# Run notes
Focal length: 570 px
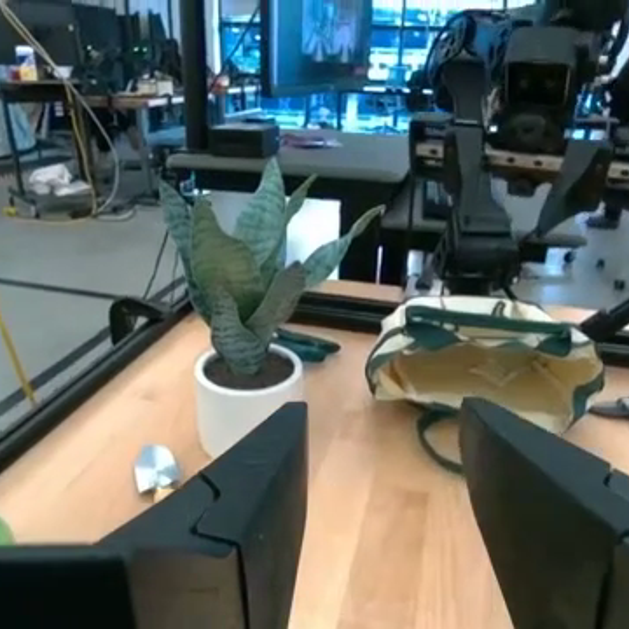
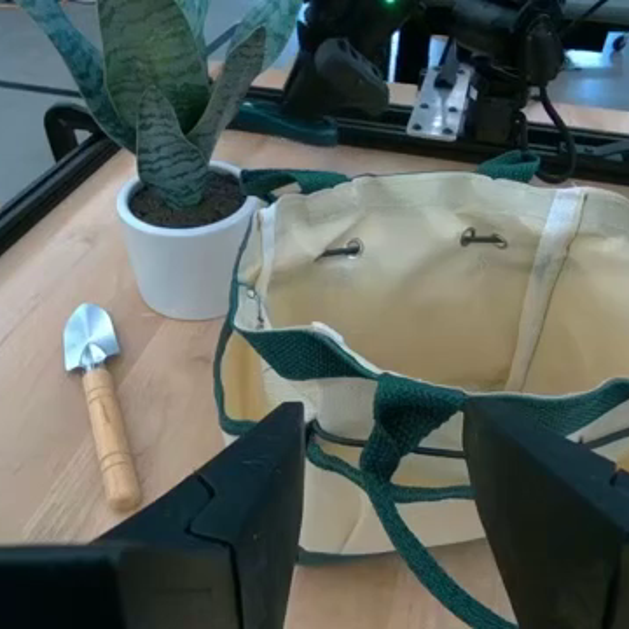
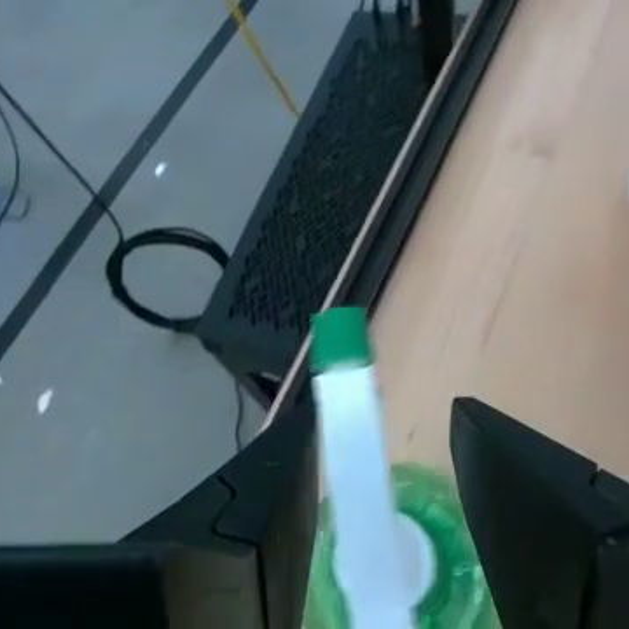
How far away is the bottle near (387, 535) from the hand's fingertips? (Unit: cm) 3.2 cm
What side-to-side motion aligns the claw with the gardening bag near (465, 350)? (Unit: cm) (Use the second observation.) right by 5.8 cm
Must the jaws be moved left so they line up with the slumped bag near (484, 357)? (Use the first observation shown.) no
